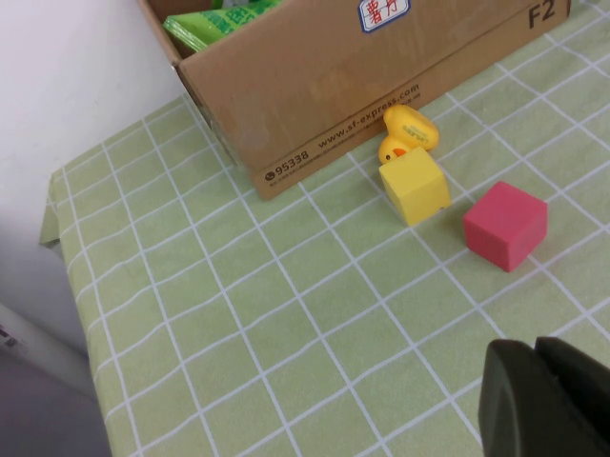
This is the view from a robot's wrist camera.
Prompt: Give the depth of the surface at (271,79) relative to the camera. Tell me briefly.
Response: The distance between the lens and the surface at (271,79) is 41.0 cm.

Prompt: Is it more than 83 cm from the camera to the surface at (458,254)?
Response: no

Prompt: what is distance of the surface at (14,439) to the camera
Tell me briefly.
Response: The surface at (14,439) sits 86.2 cm from the camera.

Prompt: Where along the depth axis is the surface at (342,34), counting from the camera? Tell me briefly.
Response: Looking through the camera, the surface at (342,34) is about 41.1 cm away.

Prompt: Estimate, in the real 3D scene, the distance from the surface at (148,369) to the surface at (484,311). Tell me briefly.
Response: Taking depth into account, the surface at (148,369) and the surface at (484,311) are 25.1 cm apart.

